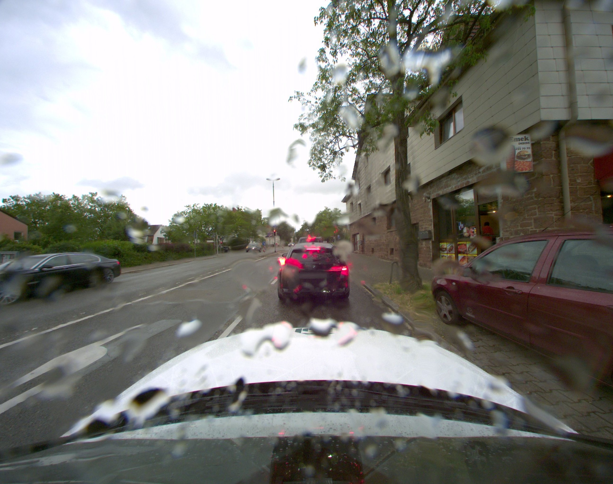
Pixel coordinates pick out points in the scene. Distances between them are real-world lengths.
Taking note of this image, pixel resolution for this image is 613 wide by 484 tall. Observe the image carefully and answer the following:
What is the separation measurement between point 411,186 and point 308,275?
8101mm

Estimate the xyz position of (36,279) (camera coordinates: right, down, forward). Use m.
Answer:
(-8.74, 1.23, 7.30)

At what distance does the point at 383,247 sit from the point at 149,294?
1319 cm

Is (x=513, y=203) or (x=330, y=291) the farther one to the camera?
(x=513, y=203)

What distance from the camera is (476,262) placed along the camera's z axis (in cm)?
336

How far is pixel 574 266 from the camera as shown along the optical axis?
230 centimetres

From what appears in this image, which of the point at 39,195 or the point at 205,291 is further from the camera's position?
the point at 39,195

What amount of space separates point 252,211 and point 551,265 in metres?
58.6

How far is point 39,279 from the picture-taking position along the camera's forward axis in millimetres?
7381

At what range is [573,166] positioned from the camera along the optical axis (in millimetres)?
5305

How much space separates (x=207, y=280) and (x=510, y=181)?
34.7ft

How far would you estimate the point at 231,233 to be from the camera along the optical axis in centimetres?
5526

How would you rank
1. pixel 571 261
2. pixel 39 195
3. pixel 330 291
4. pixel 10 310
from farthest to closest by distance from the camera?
pixel 39 195, pixel 10 310, pixel 330 291, pixel 571 261

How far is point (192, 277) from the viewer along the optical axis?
10.3 meters

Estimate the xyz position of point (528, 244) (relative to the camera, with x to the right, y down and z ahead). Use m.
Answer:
(2.29, 0.04, 2.41)

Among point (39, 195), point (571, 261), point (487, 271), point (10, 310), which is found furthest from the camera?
point (39, 195)

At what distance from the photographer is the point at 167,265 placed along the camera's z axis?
1900cm

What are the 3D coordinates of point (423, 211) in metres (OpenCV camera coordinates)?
(5.14, -1.30, 10.43)

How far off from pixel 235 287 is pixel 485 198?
8638 millimetres

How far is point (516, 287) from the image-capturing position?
2489 mm

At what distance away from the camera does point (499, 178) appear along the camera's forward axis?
6311mm

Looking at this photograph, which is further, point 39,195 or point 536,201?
point 39,195

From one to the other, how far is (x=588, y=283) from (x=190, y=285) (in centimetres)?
950
